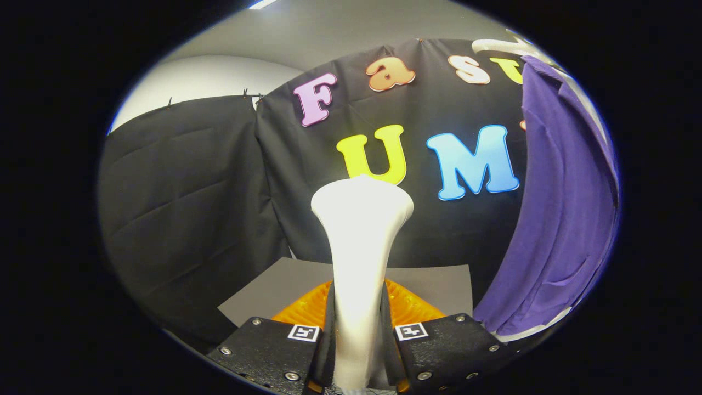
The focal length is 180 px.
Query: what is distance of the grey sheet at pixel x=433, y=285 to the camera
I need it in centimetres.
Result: 28.6 cm
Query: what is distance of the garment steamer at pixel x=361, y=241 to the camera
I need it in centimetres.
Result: 12.6 cm
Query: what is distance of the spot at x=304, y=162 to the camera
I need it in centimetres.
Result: 88.2 cm
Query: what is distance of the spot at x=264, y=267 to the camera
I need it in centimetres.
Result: 89.3 cm
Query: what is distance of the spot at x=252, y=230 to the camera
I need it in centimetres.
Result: 87.5 cm
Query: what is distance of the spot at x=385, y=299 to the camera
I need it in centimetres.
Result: 10.6 cm
